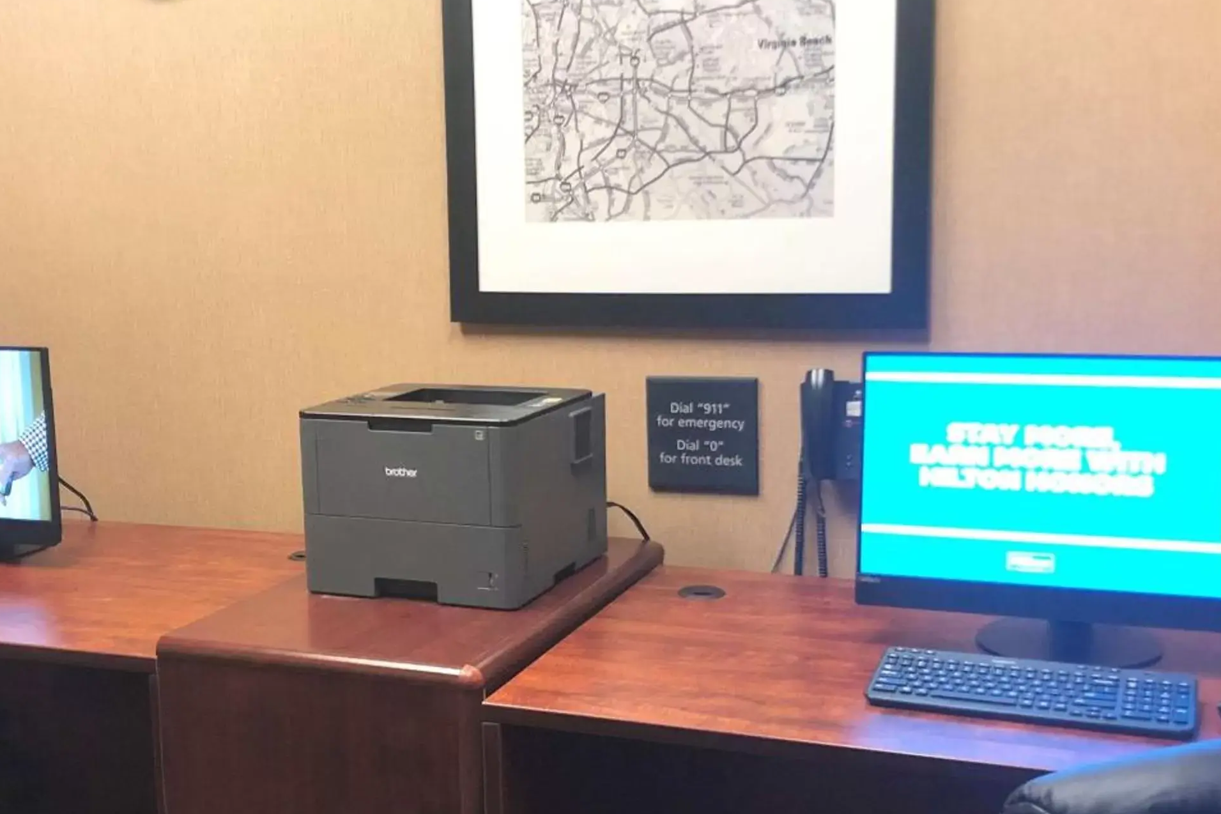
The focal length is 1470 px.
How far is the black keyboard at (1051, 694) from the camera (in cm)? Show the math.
Edges: (873, 673), (1198, 708)
Physical size parallel to the image plane ≈ 38.6 cm
Size in the image = √((1198 − 873)² + (708 − 673)²) = 327 px
Depth = focal length × physical size / size in the image = 1470 × 38.6 / 327 = 173.5 cm
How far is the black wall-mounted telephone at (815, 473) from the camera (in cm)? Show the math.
Edges: (831, 369), (799, 575)
Physical size parallel to the image plane ≈ 32.4 cm
Size in the image = √((831 − 799)² + (575 − 369)²) = 208 px
Depth = focal length × physical size / size in the image = 1470 × 32.4 / 208 = 229.0 cm
